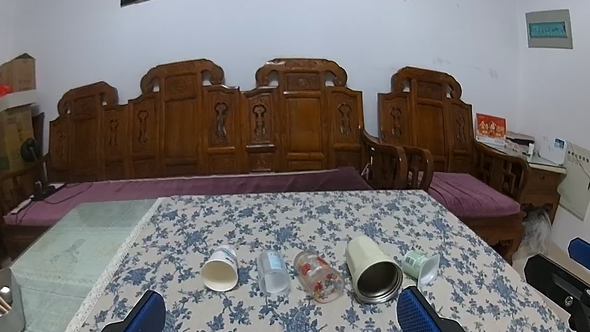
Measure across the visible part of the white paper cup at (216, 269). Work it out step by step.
Real size: about 7.2 cm
Edge pixels: (200, 269), (238, 269)
Apparent size = 238 - 200 = 38 px
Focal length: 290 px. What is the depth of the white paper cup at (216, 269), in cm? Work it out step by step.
Depth = focal length * real size / apparent size = 290 * 7.2 / 38 = 54.9 cm
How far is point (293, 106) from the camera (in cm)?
156.4
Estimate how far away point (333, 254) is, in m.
0.655
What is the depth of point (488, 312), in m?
0.432
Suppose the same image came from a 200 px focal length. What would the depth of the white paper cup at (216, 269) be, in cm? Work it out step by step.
Depth = focal length * real size / apparent size = 200 * 7.2 / 38 = 37.9 cm
